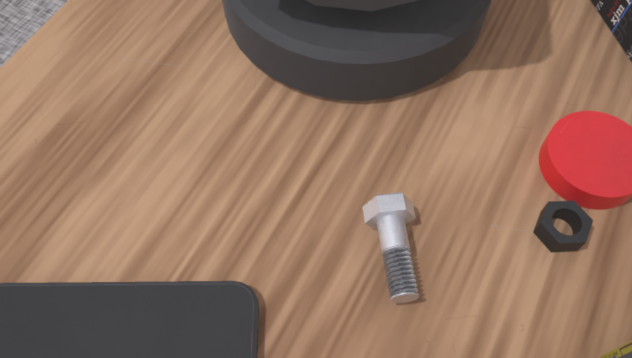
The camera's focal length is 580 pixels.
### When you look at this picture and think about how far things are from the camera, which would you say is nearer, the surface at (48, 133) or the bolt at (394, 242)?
The bolt at (394, 242), I think.

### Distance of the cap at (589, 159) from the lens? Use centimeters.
It's about 25.5 cm away.

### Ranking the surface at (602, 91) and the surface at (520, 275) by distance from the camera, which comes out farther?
The farther one is the surface at (602, 91).

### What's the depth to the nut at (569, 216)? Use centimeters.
Its depth is about 25.0 cm.

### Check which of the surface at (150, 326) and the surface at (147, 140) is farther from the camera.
Farther: the surface at (147, 140)

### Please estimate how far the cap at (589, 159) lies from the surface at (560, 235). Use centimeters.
Best guess: 4.0 cm.

